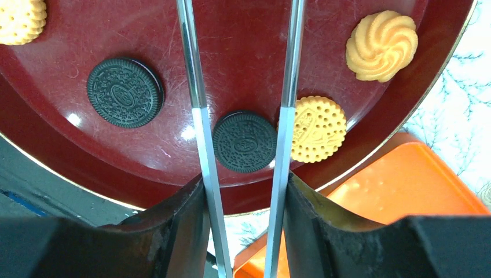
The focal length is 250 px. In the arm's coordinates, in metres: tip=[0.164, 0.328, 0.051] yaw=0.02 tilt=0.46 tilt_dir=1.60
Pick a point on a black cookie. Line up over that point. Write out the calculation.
Black cookie: pixel (244, 133)
Where the gripper would land: (247, 152)
Gap right in the image ≈ -0.002 m
Gap up in the image ≈ 0.013 m
Image right, in the arm's axes = (cos(yaw), sin(yaw)) = (cos(0.02), sin(0.02)) = (1.000, 0.020)
Image up, in the arm's axes = (-sin(yaw), cos(yaw)) = (-0.020, 1.000)
Move = gap right * image right + gap up * image up = -0.002 * (1.000, 0.020) + 0.013 * (-0.020, 1.000) = (-0.002, 0.013) m
Goal = tip + move = (0.164, 0.328) + (-0.002, 0.013) = (0.162, 0.341) m
Length of the move = sqrt((-0.002)^2 + 0.013^2) = 0.013 m
Already lined up (within 0.02 m)? 0.013 < 0.02, so yes
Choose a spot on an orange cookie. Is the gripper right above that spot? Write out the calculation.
Orange cookie: pixel (319, 131)
Where the gripper would land: (247, 152)
Gap right in the image ≈ 0.049 m
Gap up in the image ≈ 0.014 m
Image right, in the arm's axes = (cos(yaw), sin(yaw)) = (cos(0.02), sin(0.02)) = (1.000, 0.020)
Image up, in the arm's axes = (-sin(yaw), cos(yaw)) = (-0.020, 1.000)
Move = gap right * image right + gap up * image up = 0.049 * (1.000, 0.020) + 0.014 * (-0.020, 1.000) = (0.049, 0.015) m
Goal = tip + move = (0.164, 0.328) + (0.049, 0.015) = (0.213, 0.343) m
Length of the move = sqrt(0.049^2 + 0.015^2) = 0.051 m
Lined up (within 0.02 m)? 0.051 >= 0.02, so no
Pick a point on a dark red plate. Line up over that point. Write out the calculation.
Dark red plate: pixel (132, 164)
Where the gripper would land: (247, 152)
Gap right in the image ≈ -0.089 m
Gap up in the image ≈ -0.016 m
Image right, in the arm's axes = (cos(yaw), sin(yaw)) = (cos(0.02), sin(0.02)) = (1.000, 0.020)
Image up, in the arm's axes = (-sin(yaw), cos(yaw)) = (-0.020, 1.000)
Move = gap right * image right + gap up * image up = -0.089 * (1.000, 0.020) + (-0.016) * (-0.020, 1.000) = (-0.089, -0.018) m
Goal = tip + move = (0.164, 0.328) + (-0.089, -0.018) = (0.075, 0.310) m
Length of the move = sqrt((-0.089)^2 + (-0.018)^2) = 0.091 m
Already lined up (within 0.02 m)? 0.091 >= 0.02, so no
